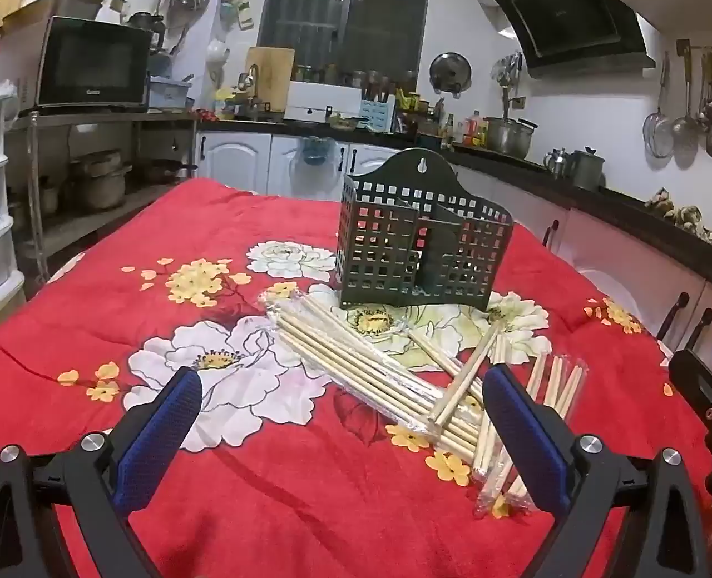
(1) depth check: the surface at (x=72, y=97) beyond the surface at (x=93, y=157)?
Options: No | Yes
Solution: No
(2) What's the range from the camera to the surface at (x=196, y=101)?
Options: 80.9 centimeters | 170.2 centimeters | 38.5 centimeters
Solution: 170.2 centimeters
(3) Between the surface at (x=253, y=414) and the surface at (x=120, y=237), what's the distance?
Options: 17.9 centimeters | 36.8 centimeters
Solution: 36.8 centimeters
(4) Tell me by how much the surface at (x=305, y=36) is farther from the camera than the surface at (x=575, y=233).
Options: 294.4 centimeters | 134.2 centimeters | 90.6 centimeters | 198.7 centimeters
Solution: 134.2 centimeters
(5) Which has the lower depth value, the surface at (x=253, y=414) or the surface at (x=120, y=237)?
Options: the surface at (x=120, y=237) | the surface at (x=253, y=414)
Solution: the surface at (x=253, y=414)
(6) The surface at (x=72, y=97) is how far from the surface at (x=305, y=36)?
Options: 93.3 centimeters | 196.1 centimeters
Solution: 196.1 centimeters
